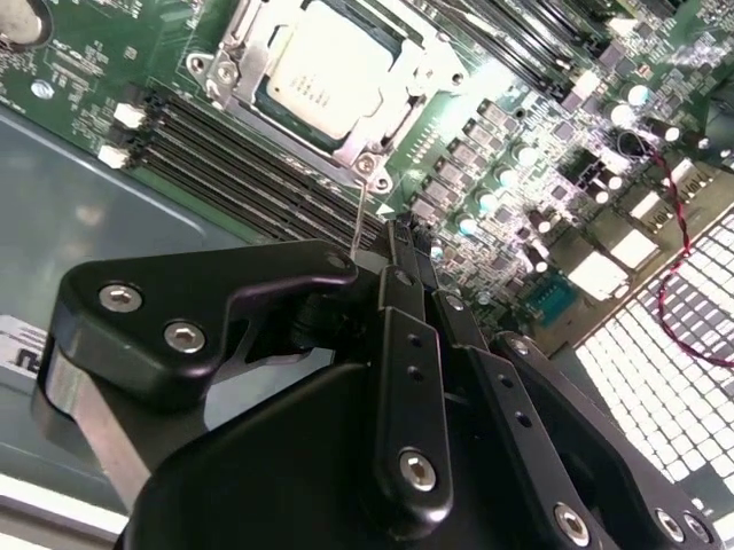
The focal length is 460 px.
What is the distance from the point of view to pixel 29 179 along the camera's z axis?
206 millimetres

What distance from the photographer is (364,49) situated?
0.590ft

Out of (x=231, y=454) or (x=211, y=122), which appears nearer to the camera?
(x=231, y=454)

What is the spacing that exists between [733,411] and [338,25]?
0.639 ft

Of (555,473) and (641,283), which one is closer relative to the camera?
(555,473)

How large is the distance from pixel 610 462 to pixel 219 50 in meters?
0.191

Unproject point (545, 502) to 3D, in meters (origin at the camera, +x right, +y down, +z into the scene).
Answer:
(0.027, 0.034, 0.067)

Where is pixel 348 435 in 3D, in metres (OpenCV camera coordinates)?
(-0.003, 0.027, 0.074)

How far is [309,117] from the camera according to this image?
0.192 meters

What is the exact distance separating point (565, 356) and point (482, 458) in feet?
0.520

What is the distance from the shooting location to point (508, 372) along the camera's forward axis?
0.099 meters

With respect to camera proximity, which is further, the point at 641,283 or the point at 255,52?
the point at 641,283

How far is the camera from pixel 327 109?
19.1 cm

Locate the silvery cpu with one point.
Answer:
(327,70)

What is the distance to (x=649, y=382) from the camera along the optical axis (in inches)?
6.94

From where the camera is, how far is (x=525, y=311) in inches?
9.78

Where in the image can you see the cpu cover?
(243, 47)

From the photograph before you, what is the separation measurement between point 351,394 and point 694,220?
186mm

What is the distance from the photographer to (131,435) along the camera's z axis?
0.064 metres

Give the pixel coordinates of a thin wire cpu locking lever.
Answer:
(361,212)
